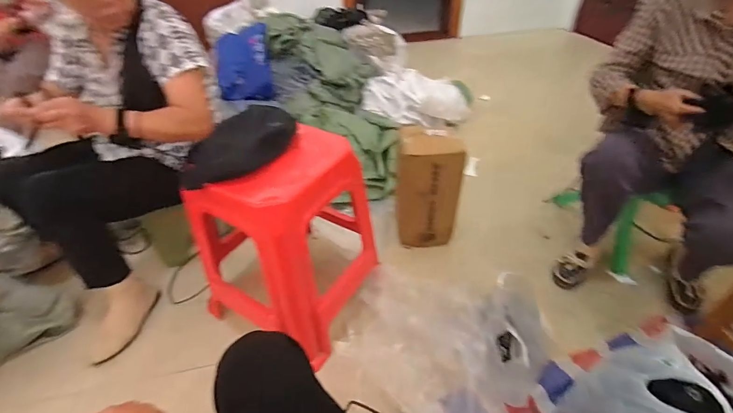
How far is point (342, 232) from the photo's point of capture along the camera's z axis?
1.258 metres

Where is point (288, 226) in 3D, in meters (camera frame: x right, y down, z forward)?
(-0.153, 0.039, 0.718)

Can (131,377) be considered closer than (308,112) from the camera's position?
Yes

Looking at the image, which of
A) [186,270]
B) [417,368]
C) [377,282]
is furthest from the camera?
[186,270]

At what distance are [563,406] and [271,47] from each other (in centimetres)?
207.1

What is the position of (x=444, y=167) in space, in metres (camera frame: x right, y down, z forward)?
(0.221, -0.110, 1.038)

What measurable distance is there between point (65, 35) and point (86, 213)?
47.1 centimetres

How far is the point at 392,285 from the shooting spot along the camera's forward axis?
1047mm

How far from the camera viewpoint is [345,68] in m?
2.097

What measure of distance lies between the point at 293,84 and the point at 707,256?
177.2 centimetres

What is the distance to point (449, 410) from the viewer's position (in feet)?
2.697

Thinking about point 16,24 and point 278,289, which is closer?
point 278,289

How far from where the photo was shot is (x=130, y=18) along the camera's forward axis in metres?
0.852

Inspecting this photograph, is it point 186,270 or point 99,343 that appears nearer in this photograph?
point 99,343

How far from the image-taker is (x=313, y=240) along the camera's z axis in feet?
4.281

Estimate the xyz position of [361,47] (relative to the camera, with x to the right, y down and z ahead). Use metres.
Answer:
(-0.034, -1.014, 2.353)

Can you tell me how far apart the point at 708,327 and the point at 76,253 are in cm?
161.7

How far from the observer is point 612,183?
0.908 metres

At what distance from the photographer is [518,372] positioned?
2.600 feet

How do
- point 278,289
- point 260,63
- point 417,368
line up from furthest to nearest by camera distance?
point 260,63, point 417,368, point 278,289

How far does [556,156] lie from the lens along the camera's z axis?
1431 millimetres

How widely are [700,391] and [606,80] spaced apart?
77.1 centimetres

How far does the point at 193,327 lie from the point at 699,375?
1.142 meters
